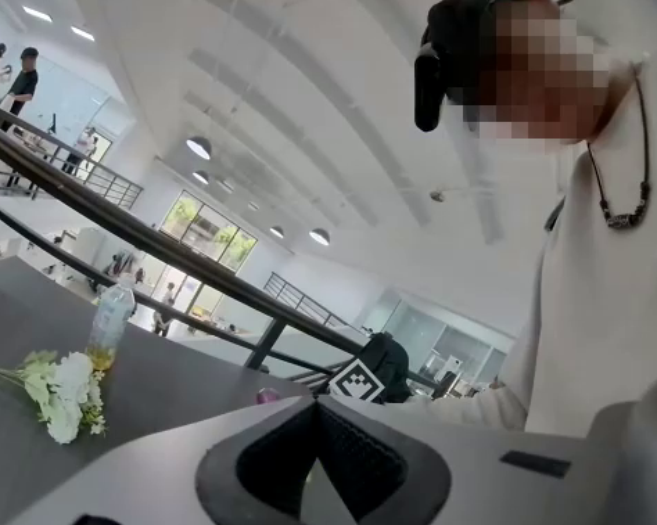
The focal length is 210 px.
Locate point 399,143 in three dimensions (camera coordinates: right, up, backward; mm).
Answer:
(1083, 1826, -2970)

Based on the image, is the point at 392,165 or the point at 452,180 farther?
the point at 392,165

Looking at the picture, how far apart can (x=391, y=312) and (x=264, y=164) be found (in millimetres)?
5024

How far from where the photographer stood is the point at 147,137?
361.2cm

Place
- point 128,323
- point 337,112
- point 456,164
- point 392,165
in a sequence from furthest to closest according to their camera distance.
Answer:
point 392,165
point 337,112
point 456,164
point 128,323

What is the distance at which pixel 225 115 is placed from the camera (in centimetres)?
390.0

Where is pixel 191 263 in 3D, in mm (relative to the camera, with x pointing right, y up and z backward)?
(-466, 5, -640)

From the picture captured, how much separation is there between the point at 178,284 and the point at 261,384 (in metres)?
6.610

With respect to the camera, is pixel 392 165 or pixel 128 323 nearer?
pixel 128 323

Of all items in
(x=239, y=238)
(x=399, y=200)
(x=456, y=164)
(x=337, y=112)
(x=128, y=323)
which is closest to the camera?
(x=128, y=323)

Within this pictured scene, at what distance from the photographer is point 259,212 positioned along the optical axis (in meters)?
6.551

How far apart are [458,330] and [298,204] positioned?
5.419 meters

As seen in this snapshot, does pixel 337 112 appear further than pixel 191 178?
No

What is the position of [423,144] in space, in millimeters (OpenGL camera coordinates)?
(1332, 1681, -2700)

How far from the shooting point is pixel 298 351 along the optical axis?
2.416 metres

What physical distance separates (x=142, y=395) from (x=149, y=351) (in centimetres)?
17.3

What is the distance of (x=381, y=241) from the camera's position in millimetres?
5208

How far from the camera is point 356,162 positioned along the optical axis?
12.651 ft

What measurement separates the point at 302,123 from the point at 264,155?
156.3cm

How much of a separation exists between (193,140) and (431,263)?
4.751 meters

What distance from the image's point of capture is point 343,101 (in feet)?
9.050

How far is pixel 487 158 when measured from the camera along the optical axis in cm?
216.8

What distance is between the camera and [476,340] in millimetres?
3859
